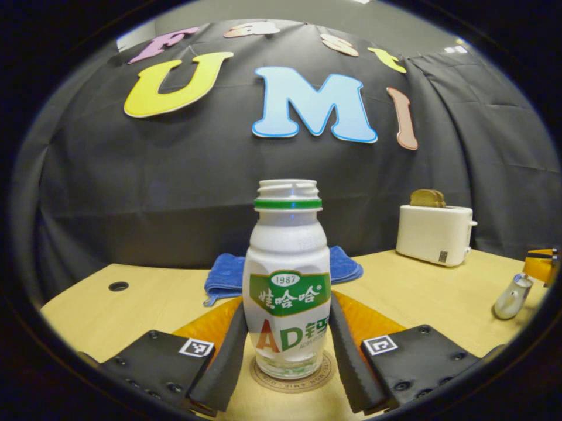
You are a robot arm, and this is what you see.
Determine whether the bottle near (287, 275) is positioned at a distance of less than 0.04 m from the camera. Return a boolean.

False

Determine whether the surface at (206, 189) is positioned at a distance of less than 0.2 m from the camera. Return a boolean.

False

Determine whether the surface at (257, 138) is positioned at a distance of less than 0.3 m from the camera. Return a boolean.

False

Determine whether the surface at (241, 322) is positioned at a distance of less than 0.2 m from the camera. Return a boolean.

True

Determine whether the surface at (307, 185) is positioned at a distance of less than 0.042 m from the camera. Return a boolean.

False

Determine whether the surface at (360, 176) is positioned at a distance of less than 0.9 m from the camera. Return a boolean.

True

